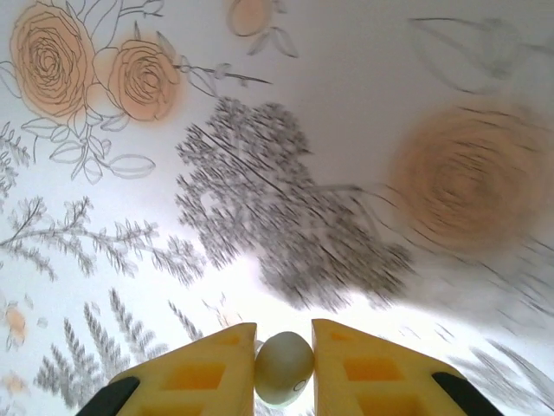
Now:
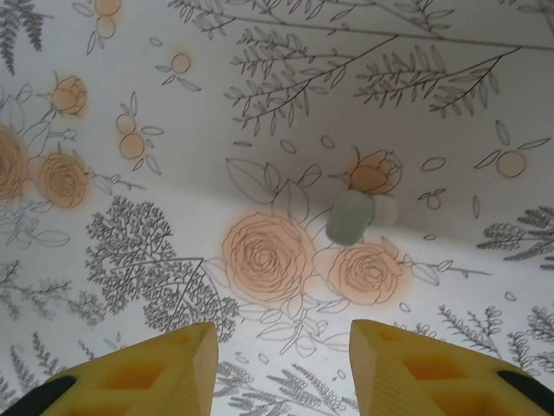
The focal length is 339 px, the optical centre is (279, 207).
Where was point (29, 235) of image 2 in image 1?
[100, 163]
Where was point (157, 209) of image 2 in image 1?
[288, 114]
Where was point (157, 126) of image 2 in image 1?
out of view
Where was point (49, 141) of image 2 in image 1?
[122, 22]
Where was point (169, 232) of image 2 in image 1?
[306, 150]
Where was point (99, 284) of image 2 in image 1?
[196, 228]
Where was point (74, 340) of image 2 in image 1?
[162, 301]
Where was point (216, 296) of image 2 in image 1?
[378, 245]
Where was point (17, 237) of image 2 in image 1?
[85, 166]
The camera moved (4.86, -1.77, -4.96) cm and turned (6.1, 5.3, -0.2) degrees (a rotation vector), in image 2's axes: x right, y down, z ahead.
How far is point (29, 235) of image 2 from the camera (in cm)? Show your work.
Match in image 1: (100, 163)
Lens distortion: small
Without the rotation = (100, 163) rotated by (-6.1, -5.3, 0.2) degrees = (60, 197)
Shift in y = 197 - 235 = -38 px
Pixels from centre = 197 - 207 = -10 px
Depth = (focal length * move down - pixels from centre * move ahead) / shift = (339 * (-1.77) - (-10) * (-4.96)) / (-38) = (-600.03 - 49.6) / (-38) = -649.63 / (-38) = 17.1 cm
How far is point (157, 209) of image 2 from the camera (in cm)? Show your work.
Match in image 1: (288, 114)
Lens distortion: small
Without the rotation = (288, 114) rotated by (-6.1, -5.3, 0.2) degrees = (257, 152)
Shift in x = 257 - 157 = 100 px
Pixels from centre = 257 - 279 = -22 px
Depth = (focal length * move right - pixels from centre * move ahead) / shift = (339 * 4.86 - (-22) * (-4.96)) / 100 = (1647.54 - 109.12) / 100 = 1538.42 / 100 = 15.4 cm
